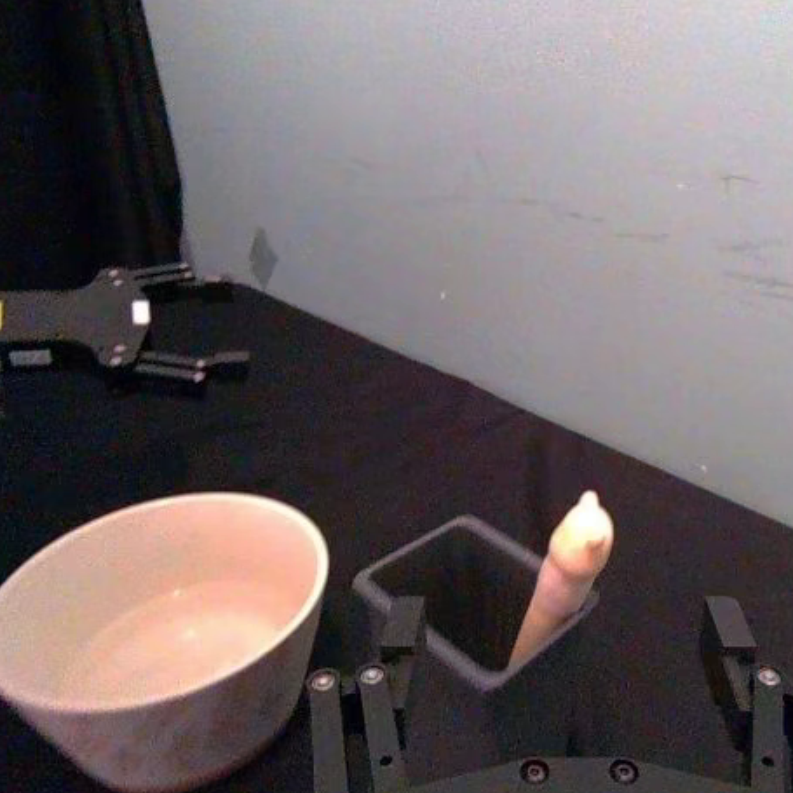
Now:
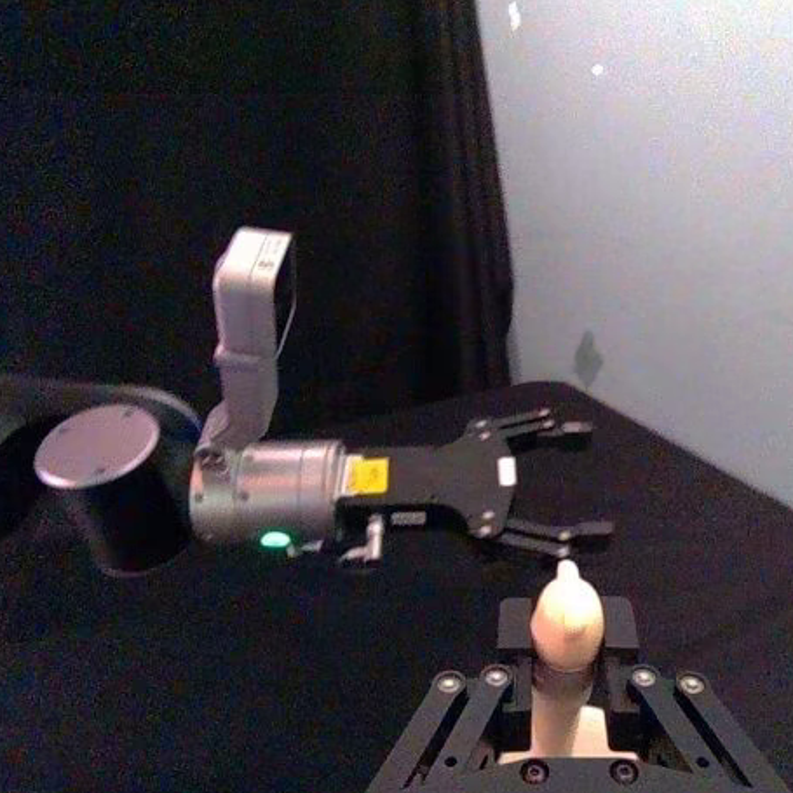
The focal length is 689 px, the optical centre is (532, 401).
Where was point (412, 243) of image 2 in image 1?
[49, 127]
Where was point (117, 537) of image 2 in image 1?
out of view
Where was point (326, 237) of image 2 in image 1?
out of view
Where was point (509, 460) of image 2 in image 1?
[144, 303]
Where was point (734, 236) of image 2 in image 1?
[383, 125]
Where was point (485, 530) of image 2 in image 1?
[116, 361]
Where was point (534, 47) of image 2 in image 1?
out of view
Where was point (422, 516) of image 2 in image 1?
[47, 355]
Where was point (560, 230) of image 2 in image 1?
[224, 122]
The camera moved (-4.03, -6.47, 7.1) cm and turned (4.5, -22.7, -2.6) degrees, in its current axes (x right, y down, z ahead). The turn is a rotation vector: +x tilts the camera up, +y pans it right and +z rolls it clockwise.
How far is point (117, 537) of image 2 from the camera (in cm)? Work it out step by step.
Match in image 1: out of view, so can't triangulate
Estimated depth ≈ 35.1 cm
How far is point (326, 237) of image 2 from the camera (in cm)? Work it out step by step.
Match in image 1: out of view, so can't triangulate
Estimated depth ≈ 93.1 cm
